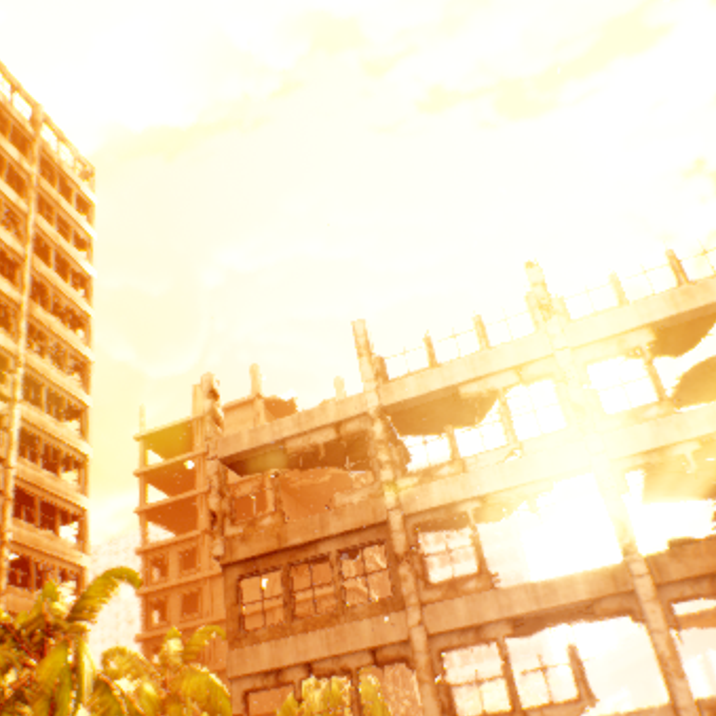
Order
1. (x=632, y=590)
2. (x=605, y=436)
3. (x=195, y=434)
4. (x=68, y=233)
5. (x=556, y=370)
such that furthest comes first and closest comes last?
(x=195, y=434) > (x=68, y=233) > (x=556, y=370) > (x=605, y=436) > (x=632, y=590)

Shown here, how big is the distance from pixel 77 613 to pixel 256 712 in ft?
92.5

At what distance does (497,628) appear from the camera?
47.2 ft

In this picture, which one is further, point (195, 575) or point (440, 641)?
point (195, 575)

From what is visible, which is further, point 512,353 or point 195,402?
point 195,402

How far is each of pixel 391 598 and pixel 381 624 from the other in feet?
2.22

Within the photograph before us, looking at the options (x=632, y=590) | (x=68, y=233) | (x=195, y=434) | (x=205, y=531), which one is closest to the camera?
(x=632, y=590)

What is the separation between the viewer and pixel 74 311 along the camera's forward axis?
3804 centimetres

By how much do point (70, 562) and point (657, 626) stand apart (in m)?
25.8

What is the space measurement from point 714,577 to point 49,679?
13023 mm

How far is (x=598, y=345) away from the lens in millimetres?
17331

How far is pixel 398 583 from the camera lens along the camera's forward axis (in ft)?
51.5

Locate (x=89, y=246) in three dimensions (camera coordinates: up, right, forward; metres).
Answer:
(6.27, -16.23, 42.16)

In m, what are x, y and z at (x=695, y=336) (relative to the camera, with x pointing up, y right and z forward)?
(0.35, 8.71, 18.08)

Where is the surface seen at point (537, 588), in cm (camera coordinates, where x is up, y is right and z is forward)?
(-522, 400, 1451)

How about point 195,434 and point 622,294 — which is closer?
point 622,294

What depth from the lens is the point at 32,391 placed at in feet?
105

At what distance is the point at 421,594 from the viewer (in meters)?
15.4

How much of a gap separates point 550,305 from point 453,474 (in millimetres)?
5254

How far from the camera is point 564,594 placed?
1425 cm

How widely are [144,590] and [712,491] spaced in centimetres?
3698

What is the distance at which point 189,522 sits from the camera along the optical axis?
50.1 meters

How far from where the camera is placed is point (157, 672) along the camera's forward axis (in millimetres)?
25025
